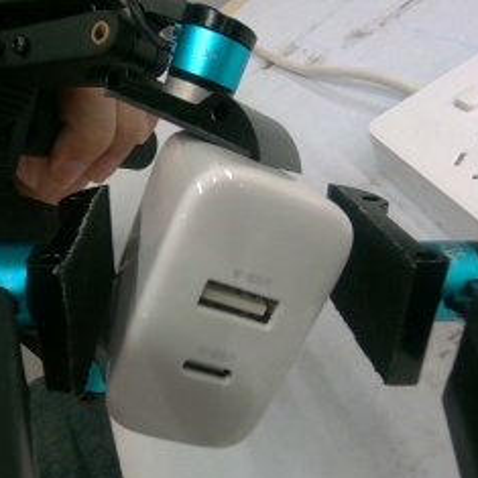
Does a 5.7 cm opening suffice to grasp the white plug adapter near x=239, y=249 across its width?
yes
